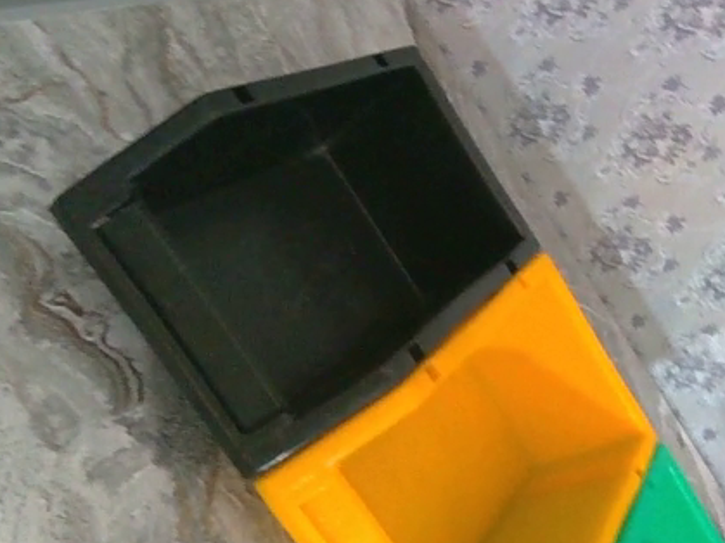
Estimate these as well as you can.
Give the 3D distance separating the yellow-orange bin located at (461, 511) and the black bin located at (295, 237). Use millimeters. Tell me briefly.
About 163 mm.
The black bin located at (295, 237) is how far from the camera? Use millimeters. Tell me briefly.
The camera is 341 mm from the black bin located at (295, 237).
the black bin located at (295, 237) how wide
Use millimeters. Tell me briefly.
The black bin located at (295, 237): about 119 mm.
